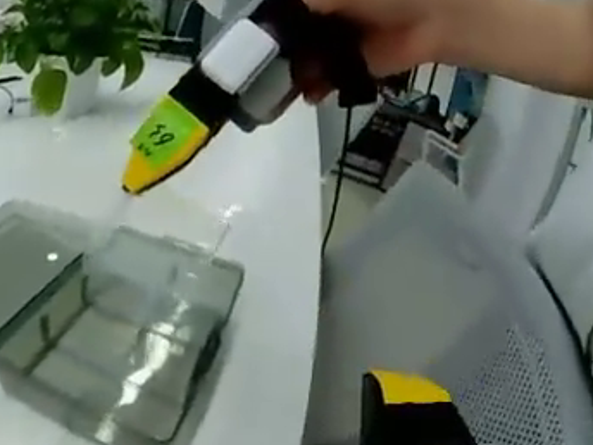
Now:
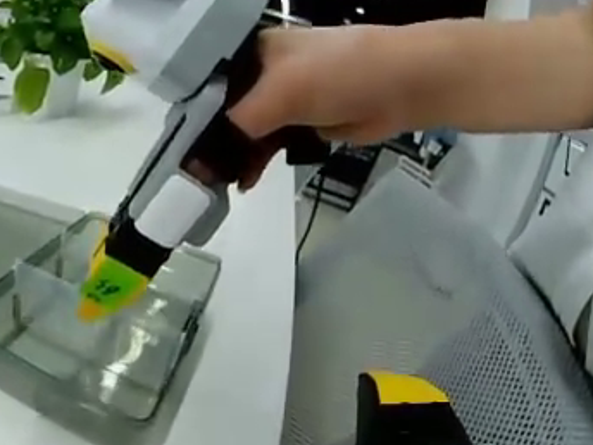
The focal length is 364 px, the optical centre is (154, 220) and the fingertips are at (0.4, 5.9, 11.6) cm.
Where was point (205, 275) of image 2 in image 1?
[229, 285]
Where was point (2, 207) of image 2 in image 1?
[26, 223]
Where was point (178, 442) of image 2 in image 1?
out of view
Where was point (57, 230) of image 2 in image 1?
[81, 246]
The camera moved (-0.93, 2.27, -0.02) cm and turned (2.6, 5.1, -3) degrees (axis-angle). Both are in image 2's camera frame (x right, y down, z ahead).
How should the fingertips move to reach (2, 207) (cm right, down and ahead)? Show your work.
Match in image 1: (26, 223)
Lens distortion: small
Without the rotation = (26, 223) rotated by (-2.6, -5.1, 3) degrees = (-12, 232)
Shift in y = 232 - 207 = 25 px
Pixels from centre = 232 - 220 = 12 px
Depth = (focal length * move down - pixels from centre * move ahead) / shift = (364 * 2.27 - 12 * (-0.02)) / 25 = (826.28 - (-0.24)) / 25 = 826.52 / 25 = 33.1 cm
Right of the camera ≈ -14.6 cm
Down from the camera ≈ -1.3 cm
Offset = (right, down, depth) - fingertips = (-14.6, -1.3, 33.1) - (0.4, 5.9, 11.6) = (-15.0, -7.2, 21.5) cm
Between the fingers? no
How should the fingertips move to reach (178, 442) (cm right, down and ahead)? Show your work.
Match in image 1: out of view, so can't triangulate
Estimated depth ≈ 18.3 cm
Right of the camera ≈ 1.4 cm
Down from the camera ≈ 12.9 cm
Offset = (right, down, depth) - fingertips = (1.4, 12.9, 18.3) - (0.4, 5.9, 11.6) = (1.0, 7.0, 6.7) cm
Between the fingers? no
